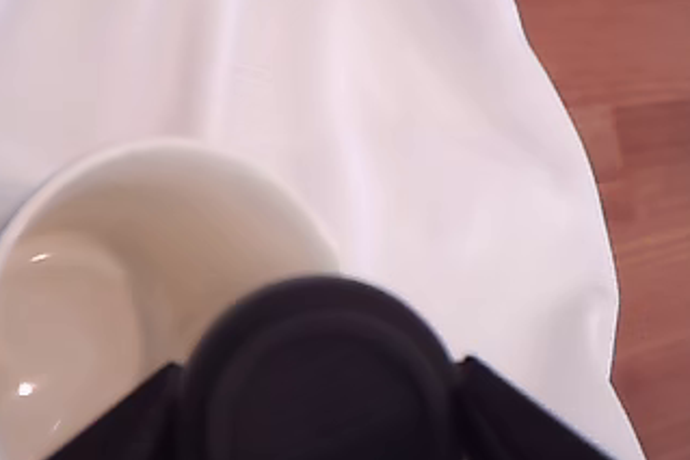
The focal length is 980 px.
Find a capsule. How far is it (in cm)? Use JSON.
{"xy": [319, 424], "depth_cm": 10.7}
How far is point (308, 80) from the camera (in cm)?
34.6
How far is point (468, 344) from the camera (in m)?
0.36
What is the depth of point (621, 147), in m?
0.44
